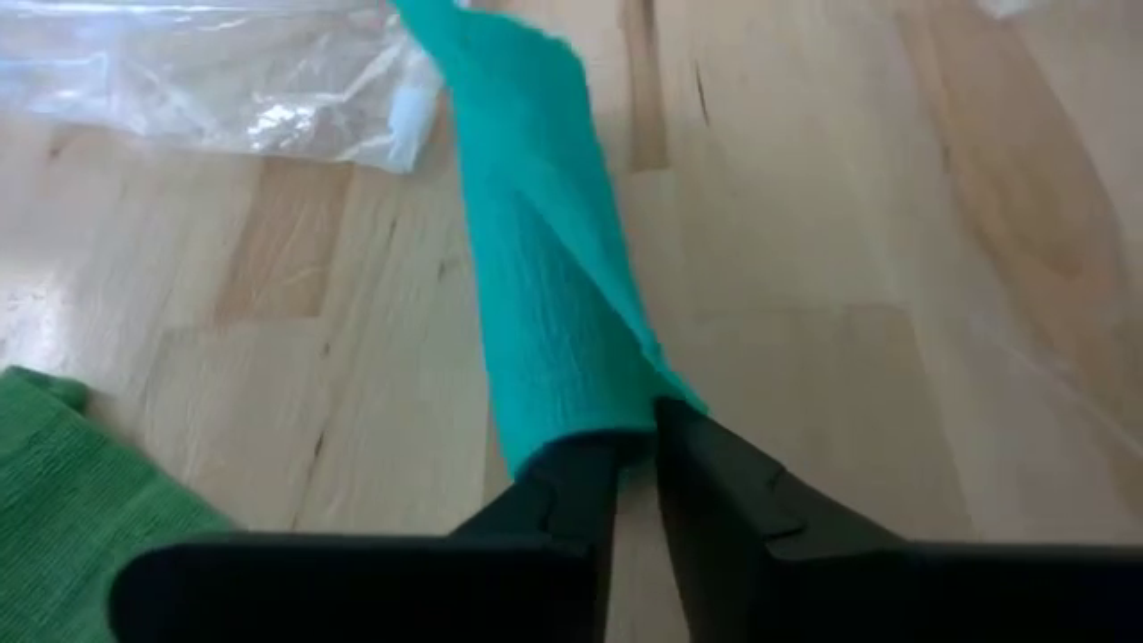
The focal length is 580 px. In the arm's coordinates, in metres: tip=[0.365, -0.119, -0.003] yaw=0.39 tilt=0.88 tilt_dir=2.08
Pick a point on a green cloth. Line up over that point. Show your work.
Green cloth: at (93, 508)
Spot straight below the gripper: (629, 427)
Error right in the image ≈ -0.120 m
Error up in the image ≈ -0.009 m
Image right, in the arm's axes = (cos(yaw), sin(yaw)) = (cos(0.39), sin(0.39)) = (0.925, 0.380)
Image up, in the arm's axes = (-sin(yaw), cos(yaw)) = (-0.380, 0.925)
Move = error right × image right + error up × image up = -0.120 × (0.925, 0.380) + (-0.009) × (-0.380, 0.925) = (-0.108, -0.054) m
New position = tip + move = (0.365, -0.119) + (-0.108, -0.054) = (0.257, -0.173) m
Length of the move = √((-0.108)² + (-0.054)²) = 0.121 m
Already lined up (within 0.02 m)? 0.121 ≥ 0.02, so no
